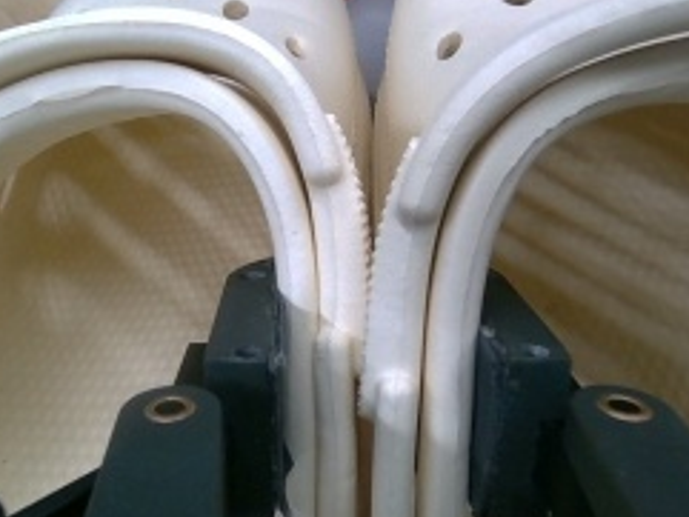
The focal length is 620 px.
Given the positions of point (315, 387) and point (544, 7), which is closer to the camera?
point (315, 387)

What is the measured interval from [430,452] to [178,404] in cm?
3.5

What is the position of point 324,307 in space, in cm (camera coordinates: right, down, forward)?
(-0.3, 0.7, 9.1)

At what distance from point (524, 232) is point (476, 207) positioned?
0.296 feet

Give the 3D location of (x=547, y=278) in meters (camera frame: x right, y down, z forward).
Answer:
(0.053, 0.005, 0.165)

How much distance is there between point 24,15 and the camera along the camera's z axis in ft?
1.20

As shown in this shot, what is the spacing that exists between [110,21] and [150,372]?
0.11m

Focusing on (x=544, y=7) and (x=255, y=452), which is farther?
(x=544, y=7)

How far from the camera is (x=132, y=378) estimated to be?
173mm

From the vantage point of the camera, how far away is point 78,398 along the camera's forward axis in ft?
0.56

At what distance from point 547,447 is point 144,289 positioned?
0.424 ft

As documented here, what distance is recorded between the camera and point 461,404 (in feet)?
0.28

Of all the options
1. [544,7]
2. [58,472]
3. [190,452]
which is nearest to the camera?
[190,452]

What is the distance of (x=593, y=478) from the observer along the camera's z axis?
0.06 m

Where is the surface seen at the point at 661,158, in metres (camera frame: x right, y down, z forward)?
(0.074, -0.023, 0.149)

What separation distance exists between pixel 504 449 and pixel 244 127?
0.06 metres

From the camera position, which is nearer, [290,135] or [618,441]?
[618,441]

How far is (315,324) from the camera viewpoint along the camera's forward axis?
0.299ft

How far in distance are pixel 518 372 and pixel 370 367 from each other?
0.02 meters

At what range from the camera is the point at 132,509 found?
0.177ft

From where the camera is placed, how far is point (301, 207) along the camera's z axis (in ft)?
0.31

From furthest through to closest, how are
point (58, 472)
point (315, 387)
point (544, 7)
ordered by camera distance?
point (58, 472)
point (544, 7)
point (315, 387)

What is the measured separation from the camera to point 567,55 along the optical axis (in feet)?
0.25
